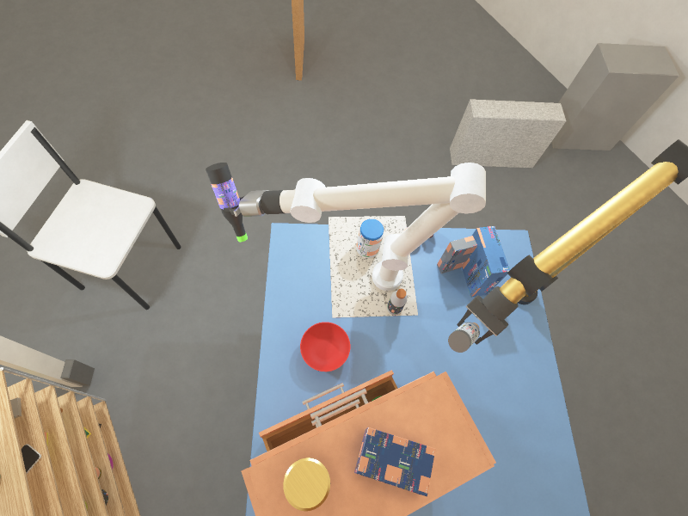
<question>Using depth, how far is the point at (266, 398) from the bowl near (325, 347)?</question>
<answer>0.24 meters</answer>
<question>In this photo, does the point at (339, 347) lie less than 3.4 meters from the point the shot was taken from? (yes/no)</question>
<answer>Yes</answer>
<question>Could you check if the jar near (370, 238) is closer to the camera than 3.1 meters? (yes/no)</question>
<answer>Yes</answer>
